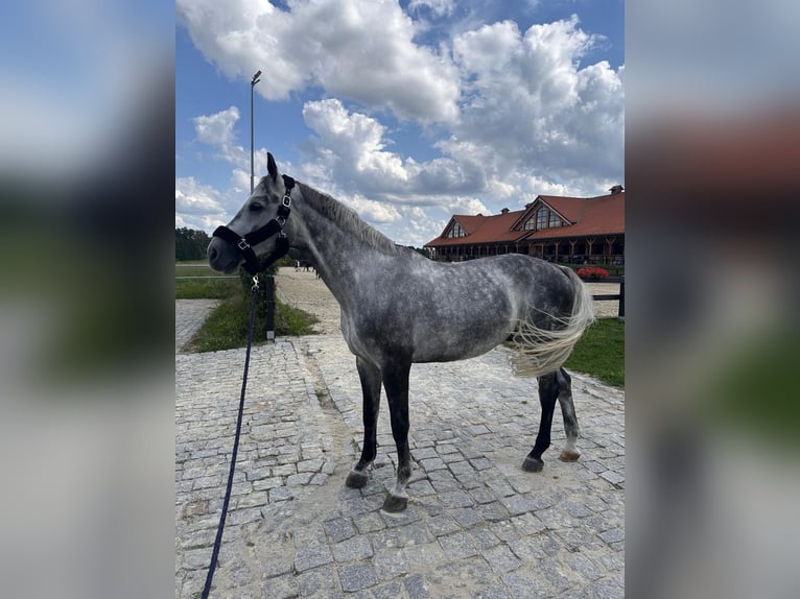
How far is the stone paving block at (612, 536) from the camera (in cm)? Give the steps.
Endpoints: (599, 536), (624, 536)
Real size ≈ 16.4 cm
Apparent size = 624 - 599 = 25 px
Focal length ≈ 380 px
Distance = focal length × real size / apparent size = 380 × 16.4 / 25 = 249.3 cm
